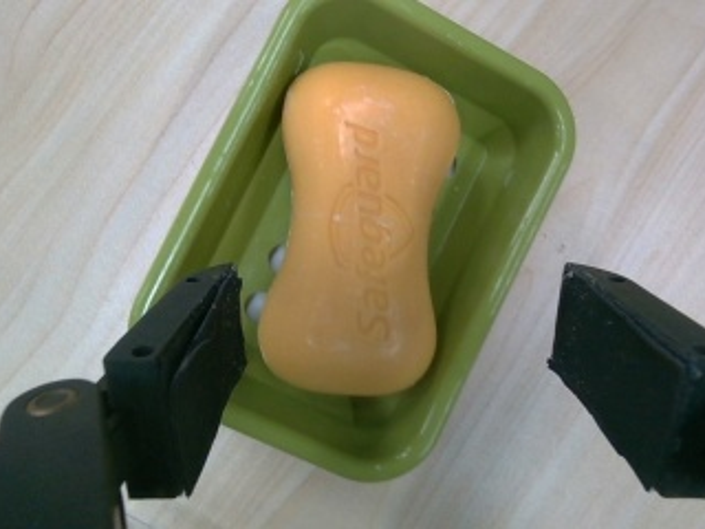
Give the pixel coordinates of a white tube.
I can't answer that: there isn't a white tube in the photo.

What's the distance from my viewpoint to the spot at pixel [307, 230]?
The range from the camera to the spot at pixel [307, 230] is 4.9 in.

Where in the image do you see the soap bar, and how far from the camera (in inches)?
[360, 225], 4.9 in

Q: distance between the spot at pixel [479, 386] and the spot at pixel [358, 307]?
The actual distance between the spot at pixel [479, 386] and the spot at pixel [358, 307] is close to 3.0 in.

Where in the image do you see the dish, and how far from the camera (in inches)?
[529, 122], 5.7 in

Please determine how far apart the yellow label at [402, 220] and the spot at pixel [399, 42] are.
The camera can't see the yellow label from here.

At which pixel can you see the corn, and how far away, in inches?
No corn in view, so I can't say.

